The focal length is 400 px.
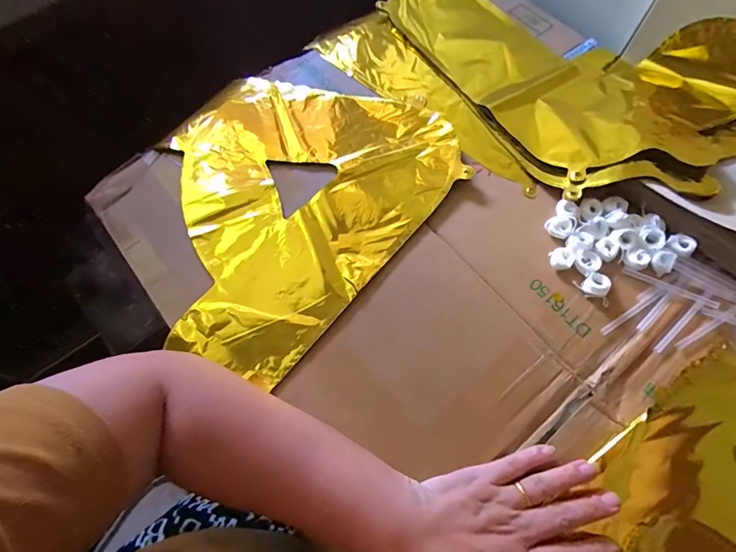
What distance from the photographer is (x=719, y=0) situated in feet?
1.86

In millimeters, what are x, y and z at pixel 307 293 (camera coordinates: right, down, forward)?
(-58, 16, 377)

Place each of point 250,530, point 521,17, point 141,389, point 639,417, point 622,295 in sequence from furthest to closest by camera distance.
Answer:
1. point 521,17
2. point 250,530
3. point 622,295
4. point 639,417
5. point 141,389

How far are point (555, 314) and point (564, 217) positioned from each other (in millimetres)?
97

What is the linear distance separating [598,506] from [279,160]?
424mm

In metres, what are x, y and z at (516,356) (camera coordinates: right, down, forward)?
(0.129, 0.069, 0.343)

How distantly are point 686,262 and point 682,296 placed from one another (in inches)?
1.55

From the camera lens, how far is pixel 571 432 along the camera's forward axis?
1.056 feet

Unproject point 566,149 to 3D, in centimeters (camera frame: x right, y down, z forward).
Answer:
(20.4, -13.0, 40.6)

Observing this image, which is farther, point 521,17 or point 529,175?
point 521,17

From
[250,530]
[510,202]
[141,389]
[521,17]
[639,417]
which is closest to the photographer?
[141,389]

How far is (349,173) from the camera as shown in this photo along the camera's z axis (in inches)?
16.29

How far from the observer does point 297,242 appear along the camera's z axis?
0.39 metres

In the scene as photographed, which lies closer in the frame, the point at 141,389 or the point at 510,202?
the point at 141,389

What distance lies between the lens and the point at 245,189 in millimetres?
421

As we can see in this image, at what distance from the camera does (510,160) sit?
16.42 inches

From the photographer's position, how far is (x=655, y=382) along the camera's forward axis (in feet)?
1.09

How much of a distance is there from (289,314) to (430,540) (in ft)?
0.69

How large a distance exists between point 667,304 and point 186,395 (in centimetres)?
40.1

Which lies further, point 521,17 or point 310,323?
point 521,17

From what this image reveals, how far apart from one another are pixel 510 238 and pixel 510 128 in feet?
0.43

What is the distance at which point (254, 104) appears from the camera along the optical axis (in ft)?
1.52

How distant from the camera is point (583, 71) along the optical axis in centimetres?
46.0
